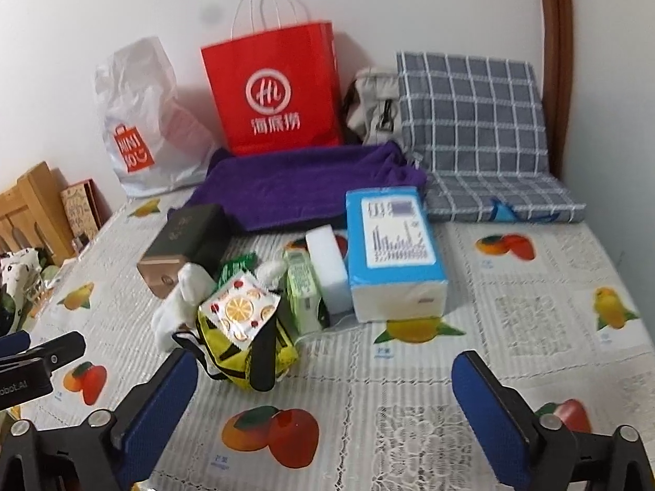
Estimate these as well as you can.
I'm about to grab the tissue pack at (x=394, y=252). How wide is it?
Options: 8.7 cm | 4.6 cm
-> 8.7 cm
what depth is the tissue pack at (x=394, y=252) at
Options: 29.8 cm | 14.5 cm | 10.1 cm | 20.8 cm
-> 29.8 cm
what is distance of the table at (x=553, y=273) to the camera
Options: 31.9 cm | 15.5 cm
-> 31.9 cm
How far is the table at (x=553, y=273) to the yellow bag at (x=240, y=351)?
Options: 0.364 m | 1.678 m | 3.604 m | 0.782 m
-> 0.364 m
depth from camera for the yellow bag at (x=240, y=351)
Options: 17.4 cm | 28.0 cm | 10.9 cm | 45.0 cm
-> 28.0 cm
